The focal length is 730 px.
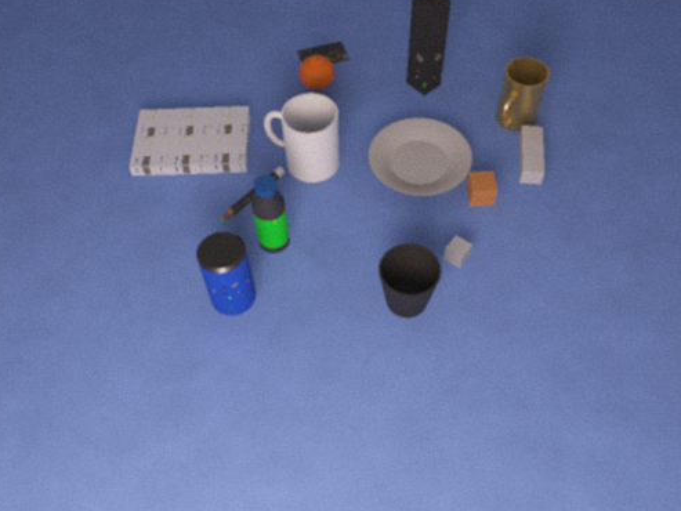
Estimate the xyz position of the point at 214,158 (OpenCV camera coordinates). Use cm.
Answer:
(-20.3, -15.7, 116.8)

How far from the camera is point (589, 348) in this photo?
99.2 centimetres

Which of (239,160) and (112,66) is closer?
(239,160)

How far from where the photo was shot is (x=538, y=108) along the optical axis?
1180mm

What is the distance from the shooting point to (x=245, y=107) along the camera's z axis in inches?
48.42

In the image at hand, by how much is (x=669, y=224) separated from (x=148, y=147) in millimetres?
821

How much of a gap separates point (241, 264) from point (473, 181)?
39.0 cm

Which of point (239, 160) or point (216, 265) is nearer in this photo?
point (216, 265)

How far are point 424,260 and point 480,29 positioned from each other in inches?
22.47

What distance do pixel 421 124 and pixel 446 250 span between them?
257 millimetres

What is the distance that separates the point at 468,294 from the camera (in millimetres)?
1042

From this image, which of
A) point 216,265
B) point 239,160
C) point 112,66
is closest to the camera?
point 216,265

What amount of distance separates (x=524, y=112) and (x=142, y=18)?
2.467ft

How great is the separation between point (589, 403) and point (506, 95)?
49.9cm

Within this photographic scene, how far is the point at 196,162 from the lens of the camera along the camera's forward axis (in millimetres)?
1164

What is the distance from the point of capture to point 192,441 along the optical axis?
0.930 meters

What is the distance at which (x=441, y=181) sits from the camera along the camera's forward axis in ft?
3.761

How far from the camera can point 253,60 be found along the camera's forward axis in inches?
52.18

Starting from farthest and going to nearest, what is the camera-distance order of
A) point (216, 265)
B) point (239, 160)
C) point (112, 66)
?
1. point (112, 66)
2. point (239, 160)
3. point (216, 265)

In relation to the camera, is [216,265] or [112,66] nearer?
[216,265]

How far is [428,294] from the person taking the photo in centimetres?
96.4

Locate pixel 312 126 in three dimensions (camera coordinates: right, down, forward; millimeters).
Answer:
(-45, -209, 1174)

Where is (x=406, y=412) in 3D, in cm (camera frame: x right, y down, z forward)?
(8.6, 20.3, 94.7)
